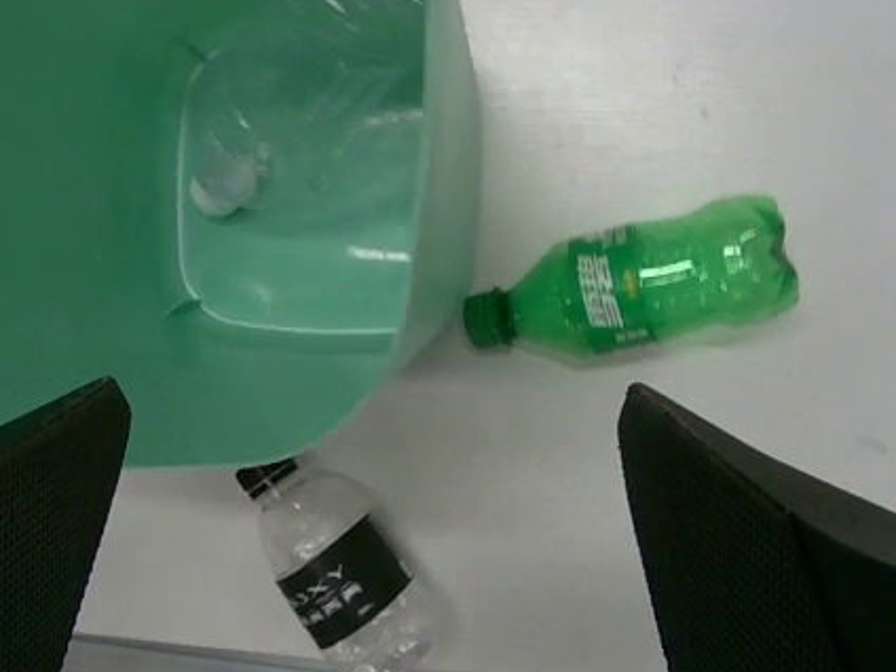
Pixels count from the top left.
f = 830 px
- What is the separation between the fingertips and the green bottle seen at (656, 282)? Report lengths in metres.
- About 0.261 metres
- If we only count the gripper's forward direction, how far is the short bottle seen at (351, 590) from the fingertips? Report lengths in metres.
- About 0.071 metres
- Estimate the left/right move needed to align the gripper with the short bottle seen at (351, 590). Report lengths in metres.
- 0.022 metres to the left
